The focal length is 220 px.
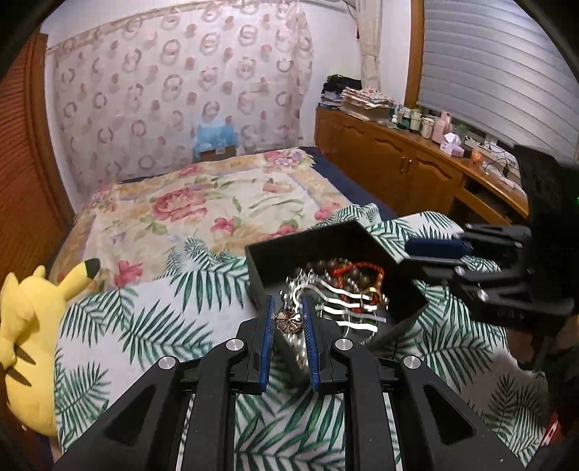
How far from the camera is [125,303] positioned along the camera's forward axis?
205 mm

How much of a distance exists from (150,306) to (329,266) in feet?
0.69

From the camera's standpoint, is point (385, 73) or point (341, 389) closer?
point (341, 389)

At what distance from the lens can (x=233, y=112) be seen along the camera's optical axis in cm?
161.3

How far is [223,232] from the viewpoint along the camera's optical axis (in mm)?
740

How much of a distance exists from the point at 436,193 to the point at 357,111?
0.90 metres

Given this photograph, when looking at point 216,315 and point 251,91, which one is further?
point 251,91

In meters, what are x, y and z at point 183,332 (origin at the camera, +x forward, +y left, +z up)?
(0.192, 0.106, -0.085)

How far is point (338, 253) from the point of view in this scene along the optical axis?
0.26 metres

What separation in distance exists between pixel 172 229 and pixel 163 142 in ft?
4.11

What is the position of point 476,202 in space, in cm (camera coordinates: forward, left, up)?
(84.4, -98.0, 23.0)

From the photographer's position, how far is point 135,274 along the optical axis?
0.56 meters

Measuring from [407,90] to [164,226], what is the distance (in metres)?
1.96

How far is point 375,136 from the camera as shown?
137.7cm

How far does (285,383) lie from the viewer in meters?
0.17

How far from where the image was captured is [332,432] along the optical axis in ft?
0.43

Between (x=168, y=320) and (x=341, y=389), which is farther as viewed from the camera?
(x=168, y=320)

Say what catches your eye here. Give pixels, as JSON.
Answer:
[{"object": "clover pendant", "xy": [288, 320]}]
